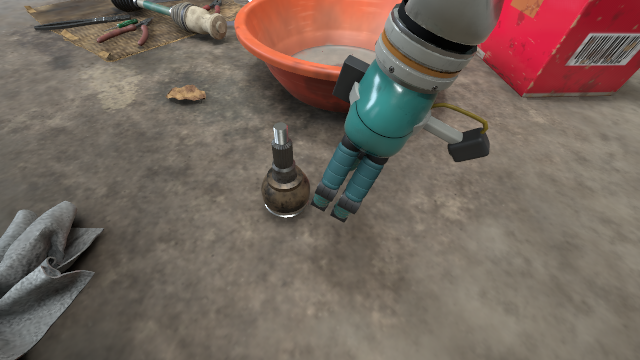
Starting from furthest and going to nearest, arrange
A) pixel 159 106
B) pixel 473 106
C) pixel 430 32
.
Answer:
pixel 473 106 > pixel 159 106 > pixel 430 32

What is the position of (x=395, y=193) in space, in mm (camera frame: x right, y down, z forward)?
(119, 21, 418)

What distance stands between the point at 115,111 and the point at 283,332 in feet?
1.740

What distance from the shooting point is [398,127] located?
18.2 centimetres

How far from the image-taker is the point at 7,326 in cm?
27.6

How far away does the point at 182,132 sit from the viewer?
0.491 m

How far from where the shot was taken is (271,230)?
36.6 centimetres

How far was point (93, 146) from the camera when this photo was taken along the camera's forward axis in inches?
18.03

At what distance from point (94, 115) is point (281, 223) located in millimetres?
449

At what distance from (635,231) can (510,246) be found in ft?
0.669

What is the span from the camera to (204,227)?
1.197ft

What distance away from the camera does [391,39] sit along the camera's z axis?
0.160 metres

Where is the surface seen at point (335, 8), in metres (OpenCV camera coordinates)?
(0.040, -0.444, 0.684)

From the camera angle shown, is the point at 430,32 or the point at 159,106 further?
the point at 159,106

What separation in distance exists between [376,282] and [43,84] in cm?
79.0

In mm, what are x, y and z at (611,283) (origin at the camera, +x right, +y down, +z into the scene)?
(372, 132, 337)

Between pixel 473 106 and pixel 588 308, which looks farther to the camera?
pixel 473 106

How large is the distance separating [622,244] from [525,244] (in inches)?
5.61

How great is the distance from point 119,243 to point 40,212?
137 mm

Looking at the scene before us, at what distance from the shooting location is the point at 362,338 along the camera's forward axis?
0.937 ft

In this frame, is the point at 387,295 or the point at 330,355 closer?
the point at 330,355

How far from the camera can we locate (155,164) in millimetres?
437

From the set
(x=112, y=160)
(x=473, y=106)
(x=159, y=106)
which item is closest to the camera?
(x=112, y=160)
